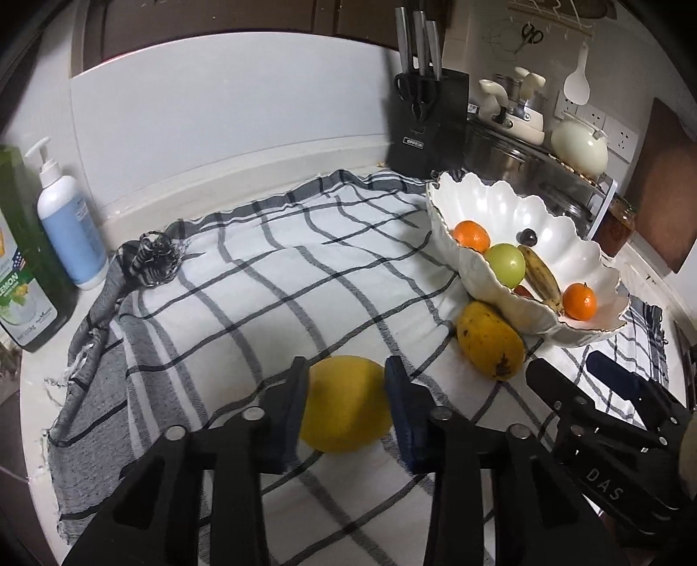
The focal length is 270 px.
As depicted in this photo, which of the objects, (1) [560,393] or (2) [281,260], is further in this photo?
(2) [281,260]

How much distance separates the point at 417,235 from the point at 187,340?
0.277 meters

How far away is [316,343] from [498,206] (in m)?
0.329

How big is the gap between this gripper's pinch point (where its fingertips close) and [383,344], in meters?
0.082

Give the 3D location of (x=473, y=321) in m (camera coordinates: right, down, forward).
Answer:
(0.100, 0.020, 0.193)

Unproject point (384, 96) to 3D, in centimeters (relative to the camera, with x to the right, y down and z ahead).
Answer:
(7.4, -37.8, 40.2)

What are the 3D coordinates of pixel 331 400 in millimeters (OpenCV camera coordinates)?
(-6, 44, 108)

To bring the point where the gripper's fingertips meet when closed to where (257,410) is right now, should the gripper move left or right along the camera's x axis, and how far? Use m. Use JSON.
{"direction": "left", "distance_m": 0.028}

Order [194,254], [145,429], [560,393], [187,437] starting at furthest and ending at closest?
[194,254] > [145,429] > [560,393] > [187,437]

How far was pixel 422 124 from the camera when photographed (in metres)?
0.391

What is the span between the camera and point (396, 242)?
30.4 centimetres

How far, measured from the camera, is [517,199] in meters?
0.332

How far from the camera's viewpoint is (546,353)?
0.208 m

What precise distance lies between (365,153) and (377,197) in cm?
14.2

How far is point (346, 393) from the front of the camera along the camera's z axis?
0.109 metres

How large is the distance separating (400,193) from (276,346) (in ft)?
1.017

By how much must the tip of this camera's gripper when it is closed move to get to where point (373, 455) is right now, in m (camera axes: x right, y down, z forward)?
(0.018, 0.065, 0.015)

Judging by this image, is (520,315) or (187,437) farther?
(520,315)

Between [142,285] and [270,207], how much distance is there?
18.8 cm

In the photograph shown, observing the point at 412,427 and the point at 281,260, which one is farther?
the point at 281,260

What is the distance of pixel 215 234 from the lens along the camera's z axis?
27.3 centimetres

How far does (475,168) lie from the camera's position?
538 mm

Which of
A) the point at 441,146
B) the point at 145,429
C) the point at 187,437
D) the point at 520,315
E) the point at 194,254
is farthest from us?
the point at 441,146

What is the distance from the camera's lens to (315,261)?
0.870ft

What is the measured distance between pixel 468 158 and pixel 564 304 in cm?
47.4

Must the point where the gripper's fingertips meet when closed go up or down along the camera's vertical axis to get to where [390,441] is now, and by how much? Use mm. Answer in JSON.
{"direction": "down", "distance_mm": 59}

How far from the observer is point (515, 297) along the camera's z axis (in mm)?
172
